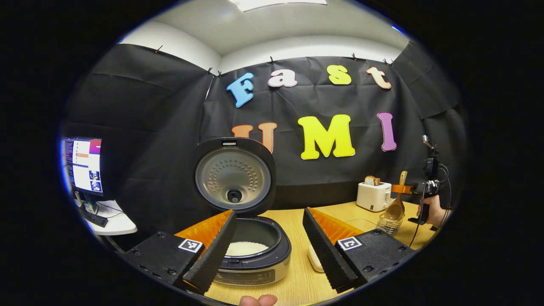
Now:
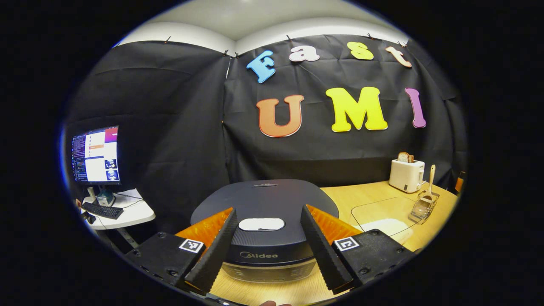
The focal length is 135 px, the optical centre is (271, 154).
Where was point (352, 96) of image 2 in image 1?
[322, 125]
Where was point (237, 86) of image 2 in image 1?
[216, 109]
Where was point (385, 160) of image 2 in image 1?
[351, 184]
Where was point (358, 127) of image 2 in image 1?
[326, 155]
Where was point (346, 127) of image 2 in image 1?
[315, 155]
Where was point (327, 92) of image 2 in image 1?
[299, 121]
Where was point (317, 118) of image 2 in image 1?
[288, 146]
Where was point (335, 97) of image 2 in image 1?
[306, 126]
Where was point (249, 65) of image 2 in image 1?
[229, 87]
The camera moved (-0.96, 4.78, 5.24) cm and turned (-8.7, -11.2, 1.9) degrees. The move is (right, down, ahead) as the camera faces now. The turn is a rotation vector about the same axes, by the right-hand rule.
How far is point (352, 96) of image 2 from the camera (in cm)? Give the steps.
Match in image 1: (322, 125)
Lens distortion: too large to triangulate
Depth by eye: about 58.5 cm
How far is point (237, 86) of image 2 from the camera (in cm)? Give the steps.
Match in image 1: (216, 109)
Lens distortion: too large to triangulate
Depth by eye: about 92.8 cm
